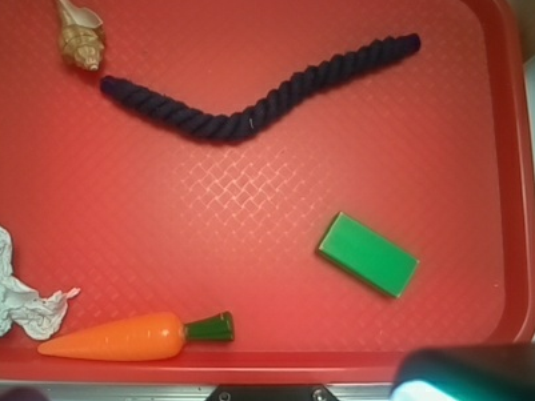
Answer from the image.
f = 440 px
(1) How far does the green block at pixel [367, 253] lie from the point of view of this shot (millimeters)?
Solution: Around 281 millimeters.
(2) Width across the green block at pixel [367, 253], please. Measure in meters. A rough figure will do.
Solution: That'd be about 0.03 meters.
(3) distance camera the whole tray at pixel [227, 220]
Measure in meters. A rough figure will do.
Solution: Depth: 0.29 meters.
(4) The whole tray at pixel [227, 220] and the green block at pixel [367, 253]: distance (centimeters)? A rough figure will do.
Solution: I'd say 9 centimeters.
